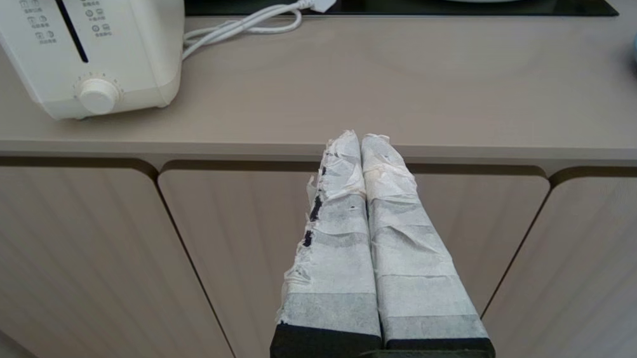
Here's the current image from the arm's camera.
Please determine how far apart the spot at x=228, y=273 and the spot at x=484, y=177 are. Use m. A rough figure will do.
I get 0.35 meters.
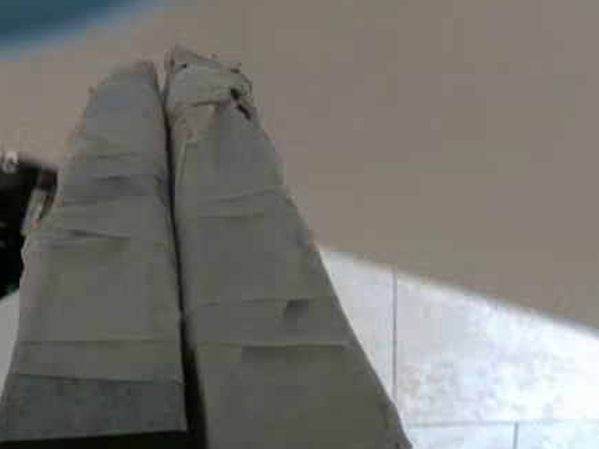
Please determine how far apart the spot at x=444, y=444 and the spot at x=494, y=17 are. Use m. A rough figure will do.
I get 1.36 meters.
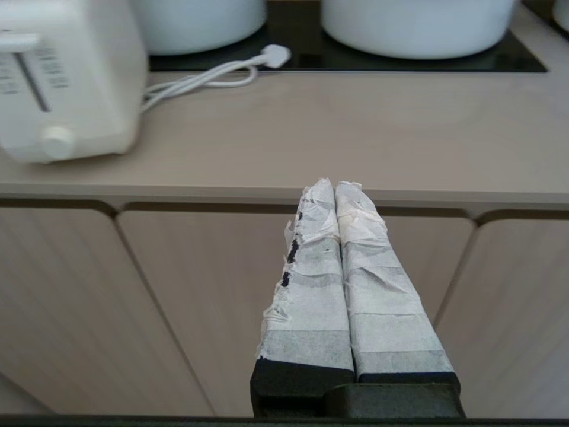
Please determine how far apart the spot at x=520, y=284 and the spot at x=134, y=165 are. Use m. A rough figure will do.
I get 0.50 meters.
